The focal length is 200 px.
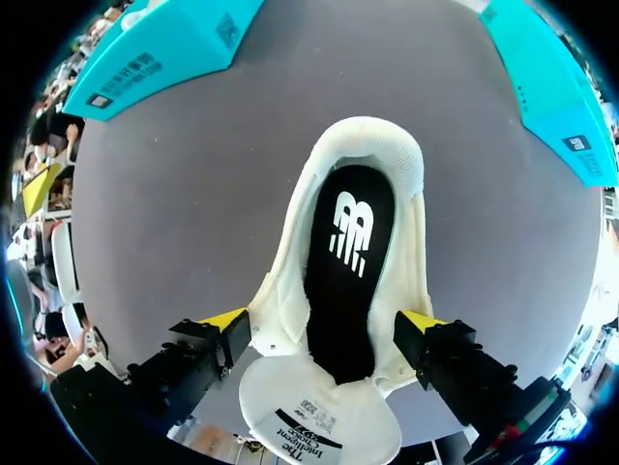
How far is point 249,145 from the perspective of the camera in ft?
0.587

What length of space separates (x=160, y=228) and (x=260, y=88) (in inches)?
8.07

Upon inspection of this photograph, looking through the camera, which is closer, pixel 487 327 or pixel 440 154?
pixel 440 154

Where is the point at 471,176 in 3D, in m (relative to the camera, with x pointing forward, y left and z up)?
(0.170, -0.161, 0.067)

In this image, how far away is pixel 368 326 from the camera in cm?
14.9

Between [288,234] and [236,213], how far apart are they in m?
0.108

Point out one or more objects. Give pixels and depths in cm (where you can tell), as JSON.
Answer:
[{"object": "tongue", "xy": [324, 426]}, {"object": "black insole", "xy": [343, 252], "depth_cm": 14.8}]

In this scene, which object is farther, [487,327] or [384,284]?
[487,327]

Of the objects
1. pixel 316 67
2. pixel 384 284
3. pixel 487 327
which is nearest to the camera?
pixel 384 284

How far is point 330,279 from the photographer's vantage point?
0.153 metres

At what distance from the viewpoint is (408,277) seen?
0.368 feet

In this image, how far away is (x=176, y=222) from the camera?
19.5cm

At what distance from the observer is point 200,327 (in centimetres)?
6.9

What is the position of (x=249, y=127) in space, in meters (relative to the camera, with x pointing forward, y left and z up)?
(0.176, 0.075, 0.113)

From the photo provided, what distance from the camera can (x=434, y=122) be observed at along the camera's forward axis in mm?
165

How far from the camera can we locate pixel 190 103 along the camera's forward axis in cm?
17.3

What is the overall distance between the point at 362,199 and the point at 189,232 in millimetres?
189

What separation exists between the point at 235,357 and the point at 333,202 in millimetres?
116
